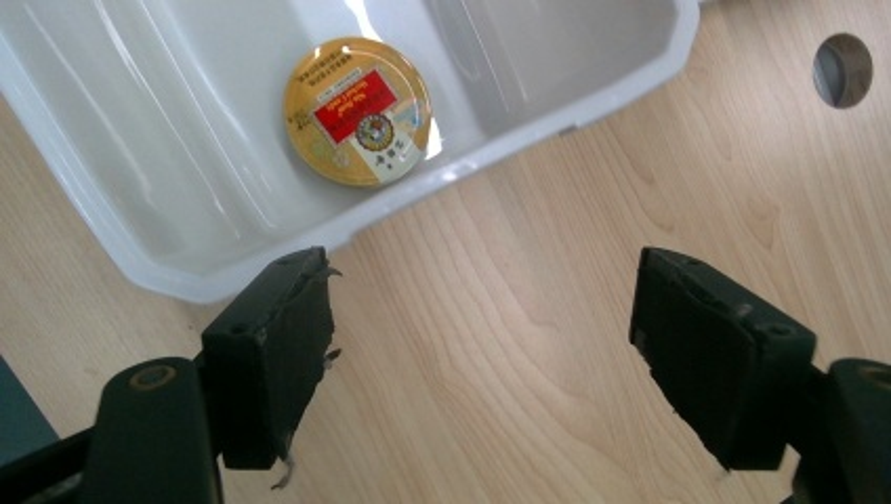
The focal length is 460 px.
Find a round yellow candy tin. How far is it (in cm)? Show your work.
Position in the image: (358, 99)
Edge pixels: (357, 38), (357, 185)
Size in the image = 185 - 38 = 147 px
Actual size: about 6.8 cm
Depth = focal length * actual size / size in the image = 460 * 6.8 / 147 = 21.3 cm
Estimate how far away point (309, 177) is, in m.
0.236
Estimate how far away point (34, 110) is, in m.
0.210
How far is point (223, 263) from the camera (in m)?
0.232
